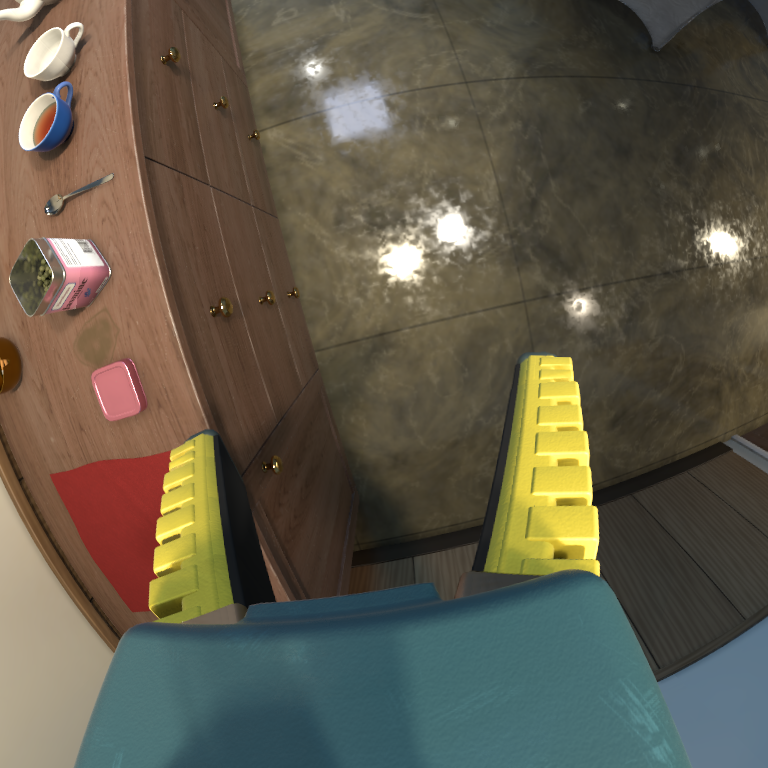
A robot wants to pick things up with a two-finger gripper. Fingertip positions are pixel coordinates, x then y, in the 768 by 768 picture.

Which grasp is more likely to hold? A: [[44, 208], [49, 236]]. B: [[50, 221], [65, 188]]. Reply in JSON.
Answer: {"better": "B", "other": "slips"}

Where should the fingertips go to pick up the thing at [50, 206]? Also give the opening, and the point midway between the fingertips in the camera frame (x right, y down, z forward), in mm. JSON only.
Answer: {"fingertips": [[53, 192], [59, 219]], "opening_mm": 49, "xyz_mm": [-476, -259, 394]}

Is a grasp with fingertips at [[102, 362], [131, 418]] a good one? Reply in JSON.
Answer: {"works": true}

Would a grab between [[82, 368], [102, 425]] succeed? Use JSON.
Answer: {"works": false, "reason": "misses"}

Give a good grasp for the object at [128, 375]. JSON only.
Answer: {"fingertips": [[108, 359], [133, 418]]}

